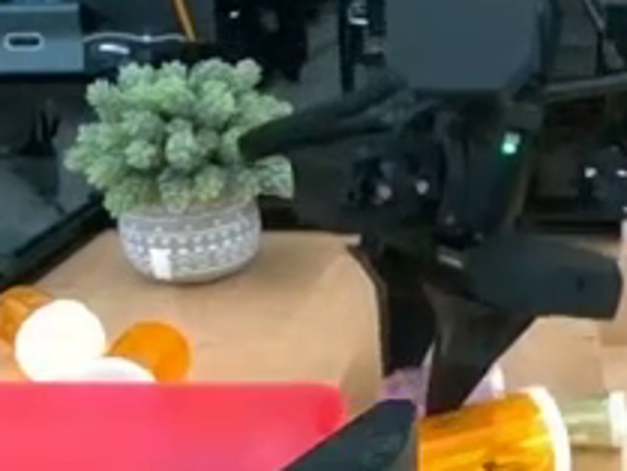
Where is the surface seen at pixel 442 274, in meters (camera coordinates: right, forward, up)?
(0.055, 0.403, -0.016)

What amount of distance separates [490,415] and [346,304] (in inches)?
9.11

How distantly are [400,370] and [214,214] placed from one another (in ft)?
0.80

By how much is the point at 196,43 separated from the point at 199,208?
1737 mm

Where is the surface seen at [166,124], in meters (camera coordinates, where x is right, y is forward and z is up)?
(-0.089, 0.643, 0.069)

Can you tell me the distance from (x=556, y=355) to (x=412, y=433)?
18.13 inches

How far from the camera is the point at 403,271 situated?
17.00 inches

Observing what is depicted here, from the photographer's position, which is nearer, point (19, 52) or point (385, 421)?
point (385, 421)

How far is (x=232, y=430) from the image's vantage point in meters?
0.39

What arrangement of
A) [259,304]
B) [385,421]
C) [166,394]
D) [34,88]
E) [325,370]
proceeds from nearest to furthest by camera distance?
[385,421] → [166,394] → [325,370] → [259,304] → [34,88]

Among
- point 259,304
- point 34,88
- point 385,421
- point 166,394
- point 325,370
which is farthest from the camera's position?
point 34,88

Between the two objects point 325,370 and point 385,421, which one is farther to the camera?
point 325,370

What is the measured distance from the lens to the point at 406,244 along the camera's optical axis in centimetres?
40.6

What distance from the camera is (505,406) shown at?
411mm

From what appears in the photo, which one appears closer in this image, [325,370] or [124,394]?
[124,394]

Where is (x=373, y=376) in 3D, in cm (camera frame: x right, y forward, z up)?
(3.4, 53.4, -7.8)

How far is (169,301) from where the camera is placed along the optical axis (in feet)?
2.15

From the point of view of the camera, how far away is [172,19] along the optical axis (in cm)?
235.6

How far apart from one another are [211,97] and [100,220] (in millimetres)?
212

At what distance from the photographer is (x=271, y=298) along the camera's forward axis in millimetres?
651

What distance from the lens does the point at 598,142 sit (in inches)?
29.47

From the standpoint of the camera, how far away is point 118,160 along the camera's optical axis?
641 mm

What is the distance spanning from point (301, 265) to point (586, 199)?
226mm
